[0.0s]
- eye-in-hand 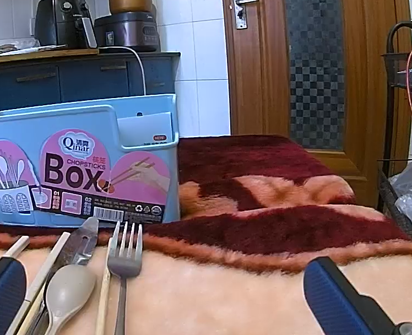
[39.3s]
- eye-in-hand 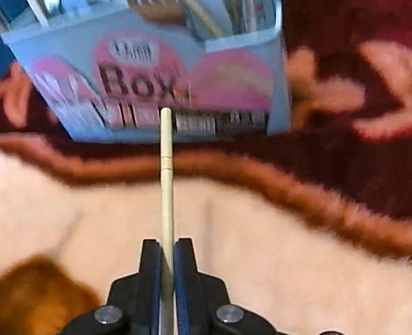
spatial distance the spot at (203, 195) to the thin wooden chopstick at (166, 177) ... 5.7cm.
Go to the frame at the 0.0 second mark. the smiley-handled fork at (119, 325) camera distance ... 16.1cm.
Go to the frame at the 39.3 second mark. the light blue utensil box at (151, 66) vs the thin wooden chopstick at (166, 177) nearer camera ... The thin wooden chopstick.
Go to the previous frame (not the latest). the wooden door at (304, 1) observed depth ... 128.3cm.
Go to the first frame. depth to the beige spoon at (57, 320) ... 15.8cm.
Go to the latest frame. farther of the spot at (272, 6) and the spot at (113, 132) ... The spot at (113, 132).
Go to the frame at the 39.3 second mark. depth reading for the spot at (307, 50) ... 26.4cm.
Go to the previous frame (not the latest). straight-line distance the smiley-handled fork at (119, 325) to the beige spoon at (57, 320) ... 3.4cm.
